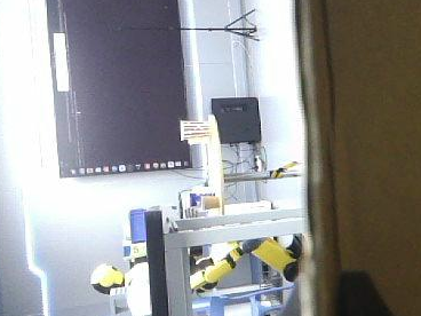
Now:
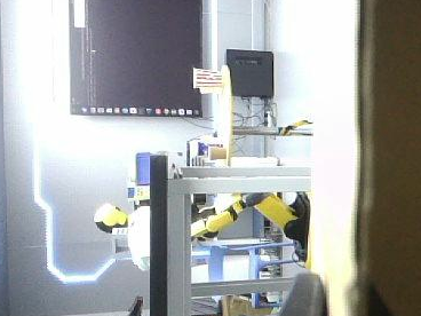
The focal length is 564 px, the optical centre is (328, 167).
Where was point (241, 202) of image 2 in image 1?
[238, 249]
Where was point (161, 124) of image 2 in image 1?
[152, 178]
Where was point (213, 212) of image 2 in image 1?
[210, 262]
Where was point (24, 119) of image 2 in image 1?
[13, 187]
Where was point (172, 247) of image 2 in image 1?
[173, 302]
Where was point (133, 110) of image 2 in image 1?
[122, 167]
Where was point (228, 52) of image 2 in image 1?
[212, 101]
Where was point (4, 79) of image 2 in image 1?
out of view
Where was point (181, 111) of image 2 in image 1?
[170, 164]
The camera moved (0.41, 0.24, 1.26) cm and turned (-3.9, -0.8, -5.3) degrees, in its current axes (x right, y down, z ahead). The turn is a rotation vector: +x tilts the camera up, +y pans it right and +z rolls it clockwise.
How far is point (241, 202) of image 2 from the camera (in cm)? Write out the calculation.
In image 1: (238, 249)
Lens distortion: small
Corrected for the turn = (238, 249) rotated by (3.9, 0.8, 5.3) degrees = (241, 202)
Shift in x = 241 - 241 = 0 px, too small to triangulate
Depth ≈ 521.7 cm
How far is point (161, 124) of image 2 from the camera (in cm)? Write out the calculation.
In image 1: (152, 178)
Lens distortion: small
Corrected for the turn = (152, 178) rotated by (3.9, 0.8, 5.3) degrees = (162, 124)
Shift in x = 162 - 161 = 1 px, too small to triangulate
Depth ≈ 712.0 cm
